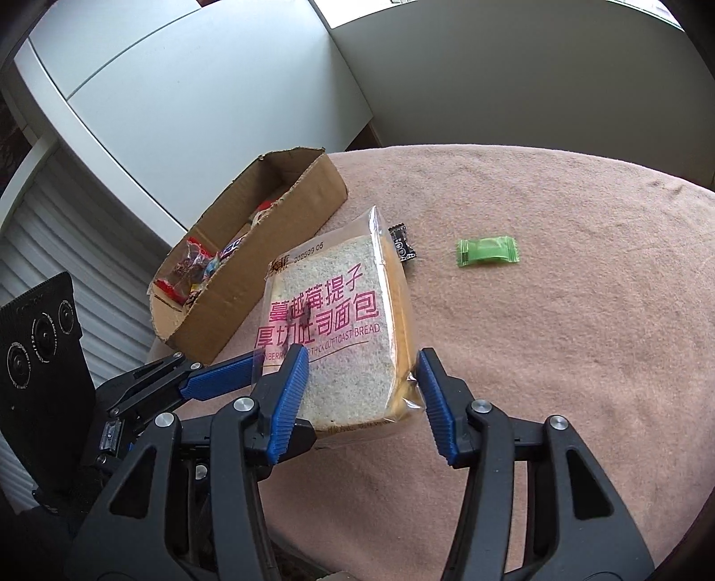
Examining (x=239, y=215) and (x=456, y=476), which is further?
(x=239, y=215)

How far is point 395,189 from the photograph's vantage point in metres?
0.277

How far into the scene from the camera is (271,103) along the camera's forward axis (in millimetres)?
466

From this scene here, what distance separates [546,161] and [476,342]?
20.2cm

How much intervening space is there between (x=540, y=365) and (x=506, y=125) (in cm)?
68.4

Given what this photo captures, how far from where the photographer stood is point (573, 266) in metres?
0.153

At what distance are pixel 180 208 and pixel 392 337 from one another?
0.437 meters

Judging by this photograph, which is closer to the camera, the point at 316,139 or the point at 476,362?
the point at 476,362

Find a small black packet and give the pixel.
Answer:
[402,246]

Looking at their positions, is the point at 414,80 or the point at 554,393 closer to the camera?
the point at 554,393

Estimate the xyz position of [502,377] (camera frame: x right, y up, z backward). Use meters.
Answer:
(0.085, -0.057, -0.141)

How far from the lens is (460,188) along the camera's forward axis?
0.240m

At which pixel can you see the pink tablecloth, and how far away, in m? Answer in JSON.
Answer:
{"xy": [559, 358], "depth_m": 0.130}

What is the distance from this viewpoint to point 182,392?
0.403 feet

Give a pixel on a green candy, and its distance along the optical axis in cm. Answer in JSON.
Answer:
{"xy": [487, 251], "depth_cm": 18.7}

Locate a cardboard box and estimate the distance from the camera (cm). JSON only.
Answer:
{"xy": [283, 222], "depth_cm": 25.1}

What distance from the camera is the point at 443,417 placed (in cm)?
7.8

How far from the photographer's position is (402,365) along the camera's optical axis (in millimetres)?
100

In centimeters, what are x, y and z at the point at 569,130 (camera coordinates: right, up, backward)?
(53.1, 38.0, -45.7)

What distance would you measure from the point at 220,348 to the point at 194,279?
13.3 centimetres

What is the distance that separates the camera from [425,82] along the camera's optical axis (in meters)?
0.564
